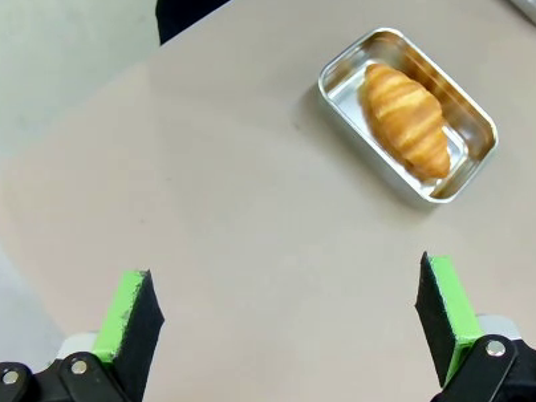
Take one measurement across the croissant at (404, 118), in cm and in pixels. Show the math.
Physical span ≈ 13.2 cm
Edges: (365, 78), (450, 164)
Span in pixels = √((450 − 365)² + (164 − 78)²) = 121 px
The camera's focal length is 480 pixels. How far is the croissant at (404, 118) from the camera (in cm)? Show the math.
Distance = focal length × physical span / span in pixels = 480 × 13.2 / 121 = 52.4 cm
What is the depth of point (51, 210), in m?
0.445
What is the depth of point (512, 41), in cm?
60.9
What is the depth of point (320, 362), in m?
0.425
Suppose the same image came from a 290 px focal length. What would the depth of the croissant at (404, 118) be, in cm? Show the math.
Distance = focal length × physical span / span in pixels = 290 × 13.2 / 121 = 31.6 cm
